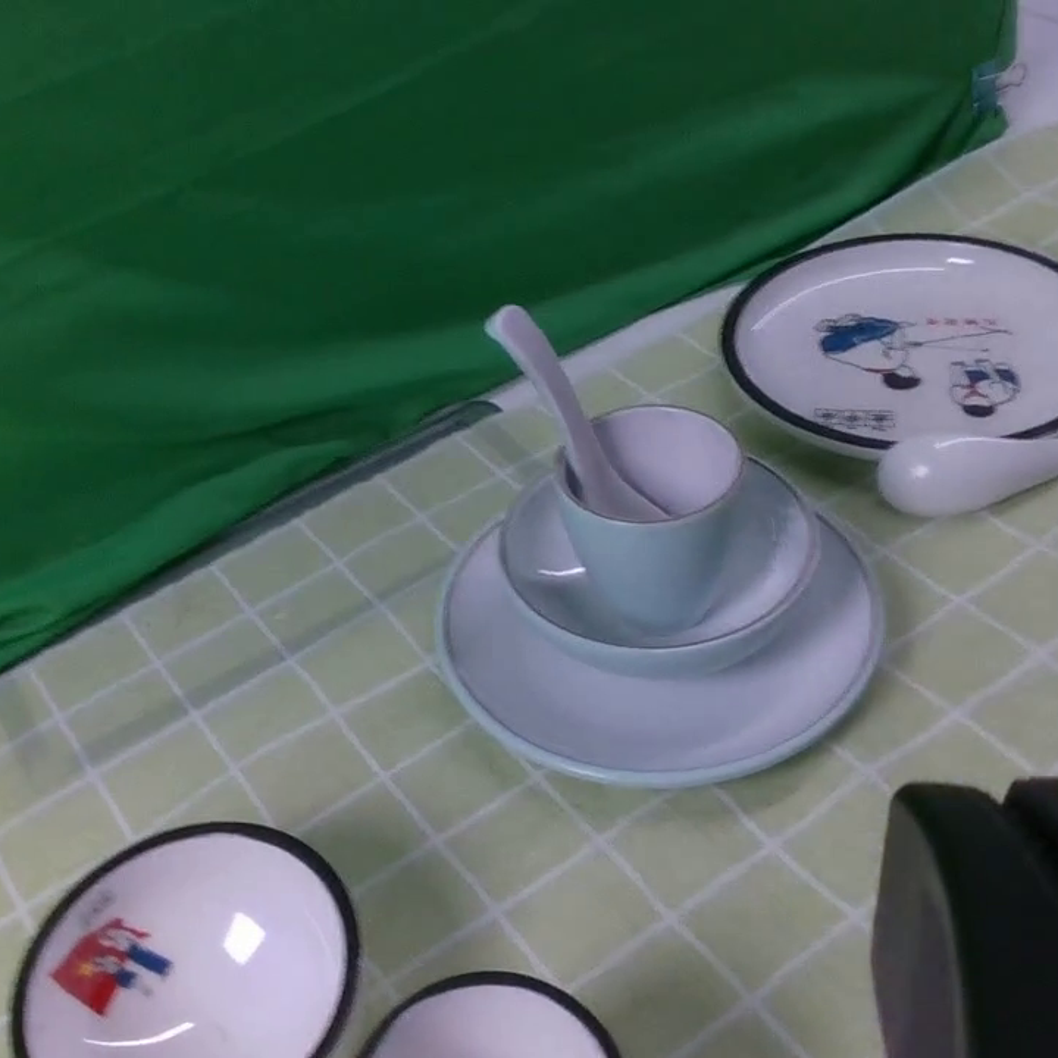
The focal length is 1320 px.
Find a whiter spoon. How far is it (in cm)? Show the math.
Pixel: (510, 325)
Opposite edges: (494, 314), (634, 521)
Span in pixels = √((634 - 494)² + (521 - 314)²) = 250 px
Physical span ≈ 9.7 cm
Depth = focal length · physical span / span in pixels = 1320 · 9.7 / 250 = 51.2 cm
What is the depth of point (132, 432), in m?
0.62
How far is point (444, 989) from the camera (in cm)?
37.7
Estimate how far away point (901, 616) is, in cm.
55.6
